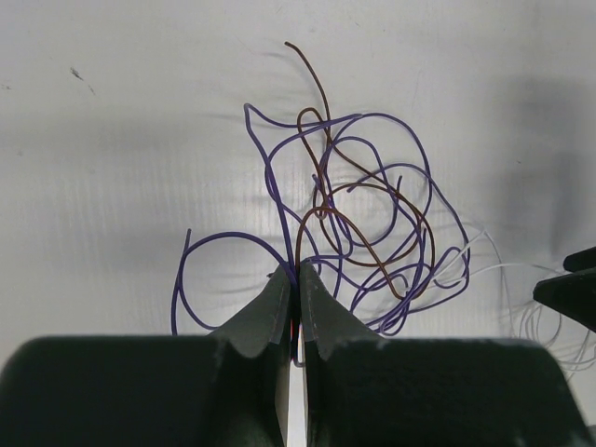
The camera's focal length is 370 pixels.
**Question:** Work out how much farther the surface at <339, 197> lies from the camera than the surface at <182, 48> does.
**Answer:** roughly 3.1 cm

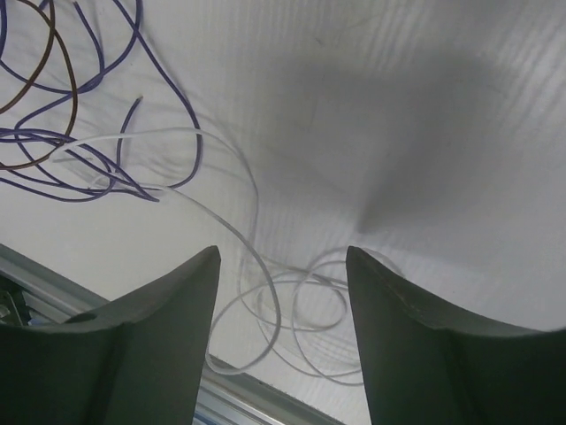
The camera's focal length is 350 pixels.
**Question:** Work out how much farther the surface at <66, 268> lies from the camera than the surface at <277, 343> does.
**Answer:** roughly 5.9 cm

